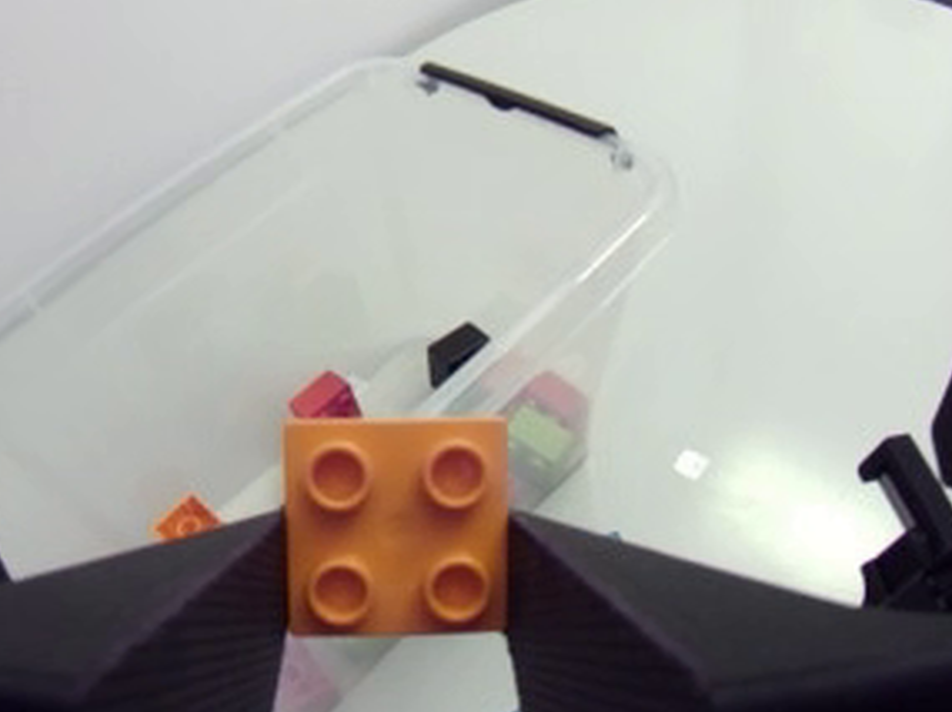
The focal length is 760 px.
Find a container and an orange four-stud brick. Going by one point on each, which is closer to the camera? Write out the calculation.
Container: at (362, 168), depth ≈ 39.0 cm
Orange four-stud brick: at (399, 526), depth ≈ 10.5 cm
Compare the depths: 10.5 < 39.0
Answer: orange four-stud brick
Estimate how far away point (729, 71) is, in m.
0.630
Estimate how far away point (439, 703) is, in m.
0.323
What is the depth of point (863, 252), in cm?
45.6
